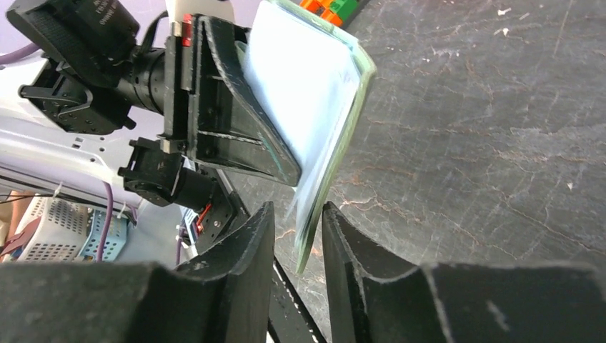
depth to point (241, 126) (cm): 21.8
range to point (103, 33) (cm): 22.3
spatial distance point (16, 211) to point (241, 126) (cm): 78.7
depth to point (185, 50) (cm): 20.7
d(point (185, 50), point (118, 40)) (cm): 6.8
point (289, 210) compared to point (16, 211), nearer: point (289, 210)
lens-to-point (377, 299) distance (cm): 4.7
viewer distance to point (118, 40) (cm): 23.2
